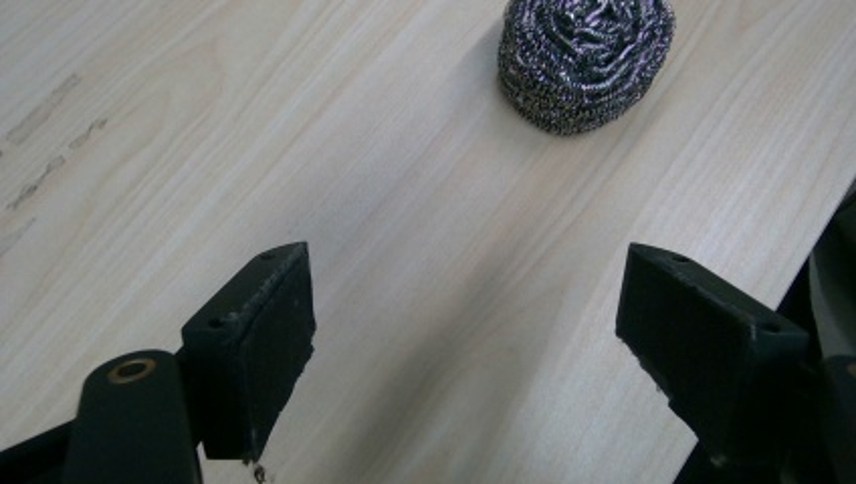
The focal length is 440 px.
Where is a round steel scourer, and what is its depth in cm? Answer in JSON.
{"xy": [584, 47], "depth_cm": 14.3}
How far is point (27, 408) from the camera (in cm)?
16.2
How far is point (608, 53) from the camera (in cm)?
14.4
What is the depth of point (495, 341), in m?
0.162
